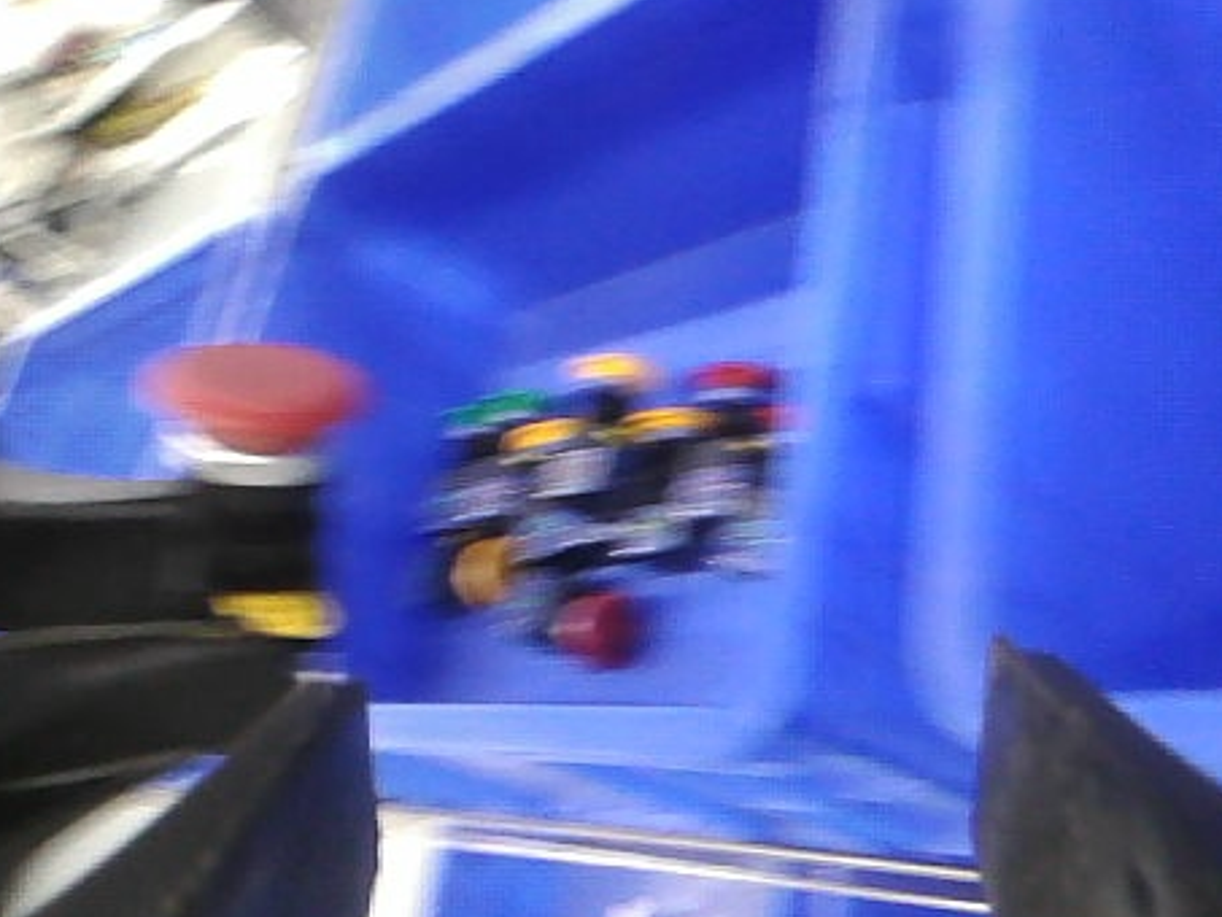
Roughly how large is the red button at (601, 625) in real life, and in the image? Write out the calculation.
True size ~ 3.8 cm
Opposite edges: (564, 607), (636, 643)
Size in the image = sqrt((636 - 564)**2 + (643 - 607)**2) = 80 px
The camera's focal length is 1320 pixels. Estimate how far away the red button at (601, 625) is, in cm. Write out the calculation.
Distance from the camera = focal length * true size / size in the image = 1320 * 3.8 / 80 = 62.7 cm
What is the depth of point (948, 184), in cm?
42.2
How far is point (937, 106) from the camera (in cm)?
43.1
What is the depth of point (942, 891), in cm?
46.4
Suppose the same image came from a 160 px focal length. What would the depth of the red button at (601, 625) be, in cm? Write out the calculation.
Distance from the camera = focal length * true size / size in the image = 160 * 3.8 / 80 = 7.6 cm
